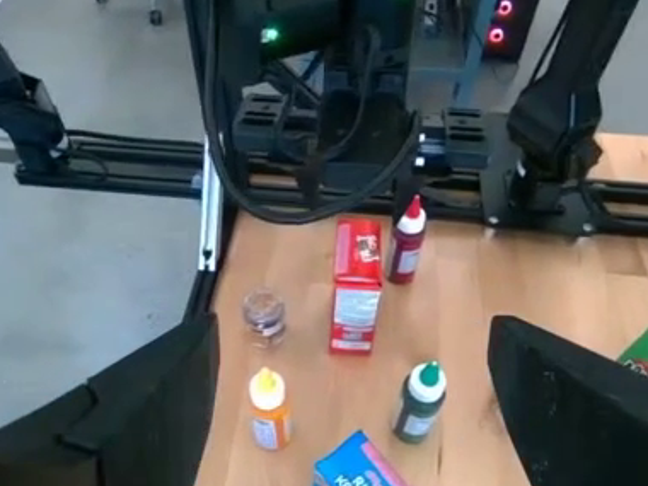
Depth estimate for pixel x=70, y=471, please. Somewhere near 5.3 cm.
Need depth of pixel x=104, y=244 from the camera. The camera is 171.9 cm from pixel x=104, y=244.
Need to know if pixel x=99, y=360 is further from the camera than pixel x=447, y=345. True or false? True.
Compute the depth of pixel x=452, y=130 in camera coordinates. The depth is 39.2 cm.
